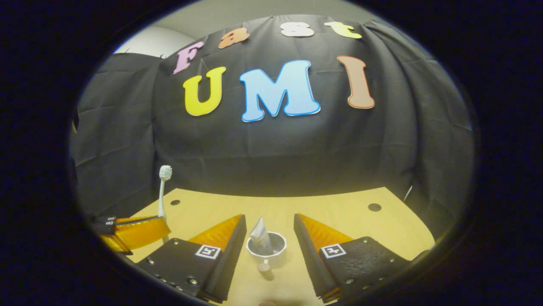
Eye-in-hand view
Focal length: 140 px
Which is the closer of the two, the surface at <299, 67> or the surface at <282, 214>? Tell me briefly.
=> The surface at <282, 214> sits closer.
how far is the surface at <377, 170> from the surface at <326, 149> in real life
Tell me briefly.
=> About 30.0 cm.
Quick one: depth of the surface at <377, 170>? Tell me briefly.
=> The camera is 50.5 cm from the surface at <377, 170>.
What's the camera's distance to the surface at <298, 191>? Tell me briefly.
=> Maybe 59.7 cm.
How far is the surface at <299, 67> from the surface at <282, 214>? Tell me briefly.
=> ~69.4 cm
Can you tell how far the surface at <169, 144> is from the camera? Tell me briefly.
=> About 71.1 cm.
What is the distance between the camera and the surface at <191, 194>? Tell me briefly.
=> It's roughly 57.6 cm from the lens.
